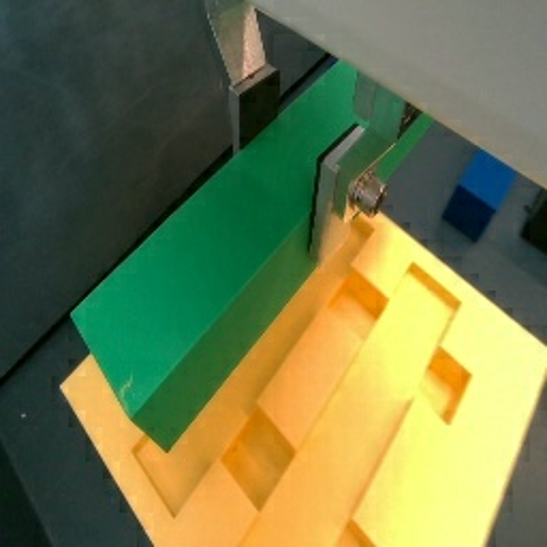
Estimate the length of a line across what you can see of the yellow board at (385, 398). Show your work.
Physical span ~ 25.6 cm
Edges: (142, 523), (521, 330)
Span in the image = sqrt((521 - 142)**2 + (523 - 330)**2) = 425 px
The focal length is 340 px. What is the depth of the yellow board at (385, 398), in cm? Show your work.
Depth = focal length * physical span / span in the image = 340 * 25.6 / 425 = 20.5 cm
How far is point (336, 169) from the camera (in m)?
0.105
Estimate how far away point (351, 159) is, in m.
0.107
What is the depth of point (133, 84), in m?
0.305
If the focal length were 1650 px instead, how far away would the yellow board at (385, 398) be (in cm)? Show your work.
Depth = focal length * physical span / span in the image = 1650 * 25.6 / 425 = 99.4 cm
